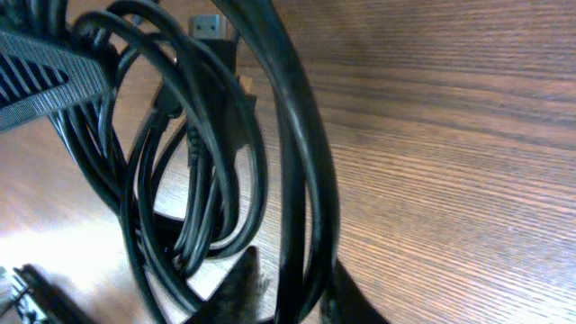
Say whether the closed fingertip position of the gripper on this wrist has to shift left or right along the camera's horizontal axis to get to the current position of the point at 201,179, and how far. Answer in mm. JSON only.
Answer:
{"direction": "left", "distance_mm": 35}

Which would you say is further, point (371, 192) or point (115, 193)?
point (371, 192)

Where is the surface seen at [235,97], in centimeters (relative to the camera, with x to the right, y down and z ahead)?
(-2.0, -2.5, 11.5)

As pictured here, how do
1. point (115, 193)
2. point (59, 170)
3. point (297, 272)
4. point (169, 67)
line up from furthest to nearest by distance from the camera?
point (59, 170) > point (115, 193) > point (169, 67) > point (297, 272)

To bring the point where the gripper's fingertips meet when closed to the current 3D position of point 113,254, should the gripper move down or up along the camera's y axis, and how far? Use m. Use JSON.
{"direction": "down", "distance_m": 0.081}

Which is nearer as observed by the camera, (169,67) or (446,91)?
(169,67)

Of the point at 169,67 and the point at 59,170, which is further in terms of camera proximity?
the point at 59,170

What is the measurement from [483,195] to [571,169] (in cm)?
3.5

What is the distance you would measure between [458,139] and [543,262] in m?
0.068

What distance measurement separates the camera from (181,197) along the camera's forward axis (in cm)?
27.8

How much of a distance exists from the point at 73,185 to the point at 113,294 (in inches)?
6.55

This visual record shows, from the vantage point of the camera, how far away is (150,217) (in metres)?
0.138

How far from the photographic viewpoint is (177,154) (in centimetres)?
27.9

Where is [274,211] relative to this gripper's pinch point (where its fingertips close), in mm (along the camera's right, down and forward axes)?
(-8, 3, 124)

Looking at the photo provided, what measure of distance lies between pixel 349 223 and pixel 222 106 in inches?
4.62

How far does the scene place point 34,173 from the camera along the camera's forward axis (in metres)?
0.500

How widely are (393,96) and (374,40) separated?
3.6cm

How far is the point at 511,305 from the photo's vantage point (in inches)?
5.59

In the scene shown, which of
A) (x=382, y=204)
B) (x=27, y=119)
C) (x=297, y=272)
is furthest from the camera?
(x=382, y=204)

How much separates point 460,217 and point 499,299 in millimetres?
43

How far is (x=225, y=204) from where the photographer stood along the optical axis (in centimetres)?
11.9

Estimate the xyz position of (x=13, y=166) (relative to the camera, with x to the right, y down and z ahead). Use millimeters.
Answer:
(-528, 12, 563)

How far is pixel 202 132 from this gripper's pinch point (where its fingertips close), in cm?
5.5

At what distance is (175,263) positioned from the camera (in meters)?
0.134

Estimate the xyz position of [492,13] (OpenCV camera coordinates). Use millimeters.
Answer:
(100, -71, 140)

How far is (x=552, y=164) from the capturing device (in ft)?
0.430

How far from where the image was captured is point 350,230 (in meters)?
0.186
